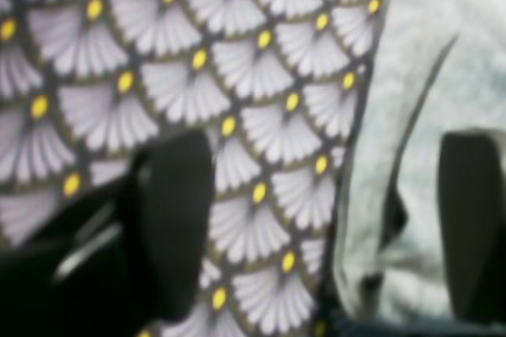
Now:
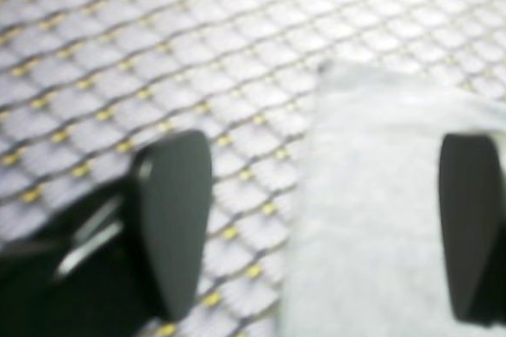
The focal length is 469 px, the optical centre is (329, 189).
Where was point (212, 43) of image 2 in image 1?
out of view
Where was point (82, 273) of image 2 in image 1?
on the gripper
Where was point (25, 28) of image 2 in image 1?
out of view
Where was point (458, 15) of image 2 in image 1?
out of view
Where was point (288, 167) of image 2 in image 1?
out of view
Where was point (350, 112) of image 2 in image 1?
out of view
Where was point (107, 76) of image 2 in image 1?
out of view
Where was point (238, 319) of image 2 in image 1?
out of view
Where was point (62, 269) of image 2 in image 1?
on the gripper
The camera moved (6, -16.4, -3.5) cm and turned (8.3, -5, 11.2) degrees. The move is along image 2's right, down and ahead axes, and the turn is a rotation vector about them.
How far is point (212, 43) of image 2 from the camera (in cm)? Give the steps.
Match in image 1: out of view, so can't triangulate
Estimated depth ~ 34.5 cm
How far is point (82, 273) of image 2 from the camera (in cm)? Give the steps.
Match in image 1: it moves with the camera, so can't triangulate
Estimated depth ~ 7.3 cm
